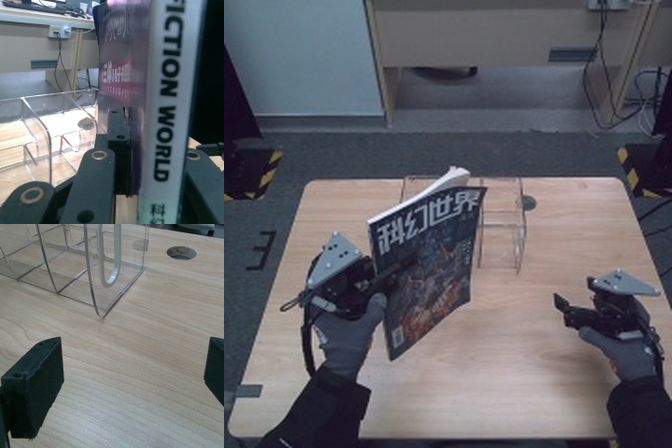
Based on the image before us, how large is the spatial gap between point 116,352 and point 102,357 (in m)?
0.015

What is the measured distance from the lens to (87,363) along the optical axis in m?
0.201

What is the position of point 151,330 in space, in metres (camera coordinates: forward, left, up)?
(0.225, -0.044, 0.006)

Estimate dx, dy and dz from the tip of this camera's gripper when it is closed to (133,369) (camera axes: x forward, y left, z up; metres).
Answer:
(0.081, -0.008, -0.024)

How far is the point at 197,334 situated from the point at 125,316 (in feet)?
0.274

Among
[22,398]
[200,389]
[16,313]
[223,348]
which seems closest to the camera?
[22,398]

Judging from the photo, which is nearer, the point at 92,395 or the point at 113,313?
the point at 92,395

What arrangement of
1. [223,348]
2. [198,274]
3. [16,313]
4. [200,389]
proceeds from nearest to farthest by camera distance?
[223,348]
[200,389]
[16,313]
[198,274]

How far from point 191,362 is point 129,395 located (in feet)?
0.231

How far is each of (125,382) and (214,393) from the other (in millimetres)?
100

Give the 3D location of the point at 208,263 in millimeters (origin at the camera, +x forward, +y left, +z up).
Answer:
(311, -151, 113)

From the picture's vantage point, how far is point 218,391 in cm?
9.0

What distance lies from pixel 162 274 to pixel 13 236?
0.319 metres

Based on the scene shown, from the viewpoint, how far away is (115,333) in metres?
0.225

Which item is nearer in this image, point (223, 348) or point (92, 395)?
point (223, 348)

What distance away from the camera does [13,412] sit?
0.065m

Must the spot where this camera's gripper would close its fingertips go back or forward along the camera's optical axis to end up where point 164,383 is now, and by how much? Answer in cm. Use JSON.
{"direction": "forward", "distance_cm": 7.0}

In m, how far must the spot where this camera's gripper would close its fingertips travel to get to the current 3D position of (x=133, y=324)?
0.123

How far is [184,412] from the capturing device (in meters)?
0.164

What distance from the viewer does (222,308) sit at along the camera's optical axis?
24.3 centimetres

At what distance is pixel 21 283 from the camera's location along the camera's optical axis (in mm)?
298

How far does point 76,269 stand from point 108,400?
220 mm

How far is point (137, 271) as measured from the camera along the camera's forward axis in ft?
0.987

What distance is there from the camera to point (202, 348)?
20.6 centimetres

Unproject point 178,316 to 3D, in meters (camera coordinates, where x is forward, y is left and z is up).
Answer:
(0.238, -0.079, 0.024)

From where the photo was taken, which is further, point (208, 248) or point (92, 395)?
point (208, 248)

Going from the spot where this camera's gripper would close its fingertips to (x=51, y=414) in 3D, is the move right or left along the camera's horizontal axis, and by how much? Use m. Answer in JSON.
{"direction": "left", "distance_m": 0.062}
